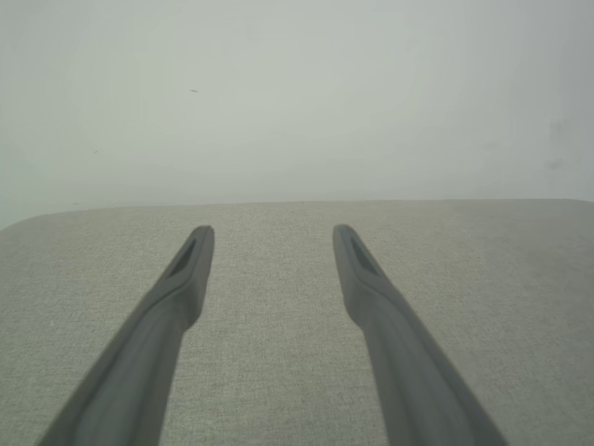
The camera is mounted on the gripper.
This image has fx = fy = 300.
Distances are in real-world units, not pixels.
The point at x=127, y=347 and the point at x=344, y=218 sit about 0.409m from each other.
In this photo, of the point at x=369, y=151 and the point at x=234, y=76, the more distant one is the point at x=369, y=151.
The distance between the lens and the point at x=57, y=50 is 0.500m.
